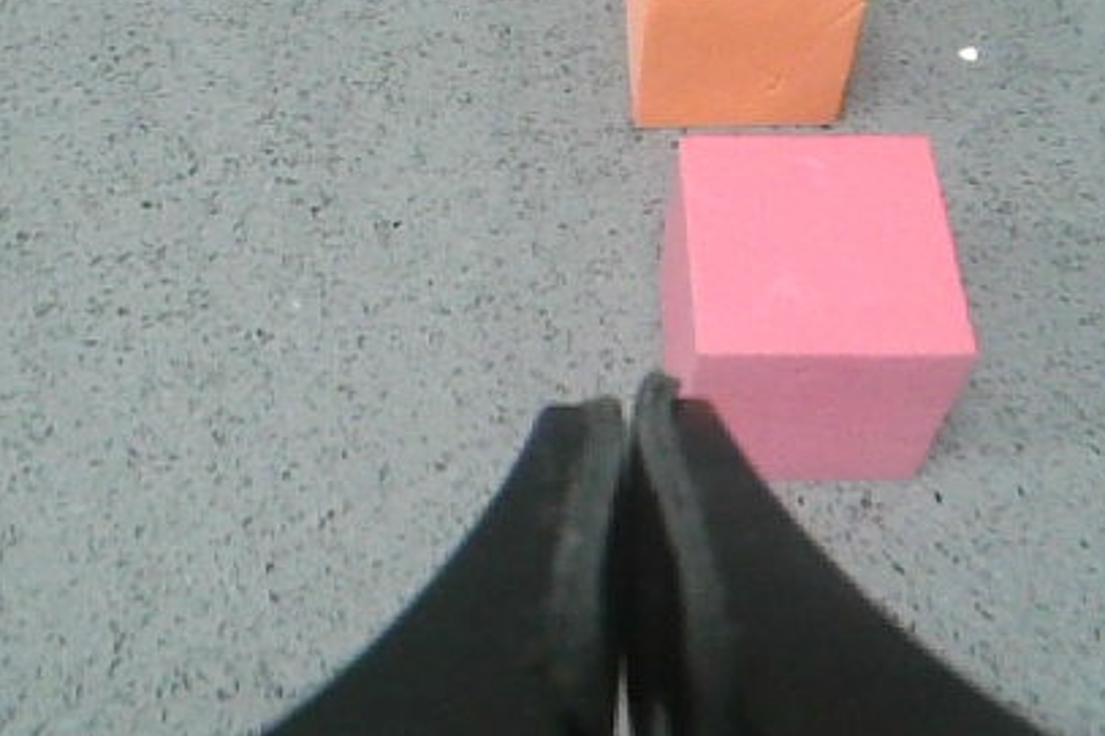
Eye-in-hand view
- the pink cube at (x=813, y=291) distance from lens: 28 centimetres.
